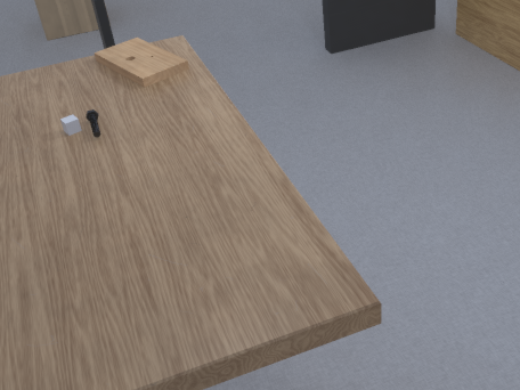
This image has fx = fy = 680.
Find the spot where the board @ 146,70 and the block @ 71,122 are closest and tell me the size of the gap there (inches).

5.3in.

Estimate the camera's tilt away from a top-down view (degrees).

55 deg.

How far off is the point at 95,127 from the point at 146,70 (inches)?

6.9in.

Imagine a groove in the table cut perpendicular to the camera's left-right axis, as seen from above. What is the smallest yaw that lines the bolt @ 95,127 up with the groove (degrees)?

13 deg.

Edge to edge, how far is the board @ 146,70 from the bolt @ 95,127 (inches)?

4.1in.

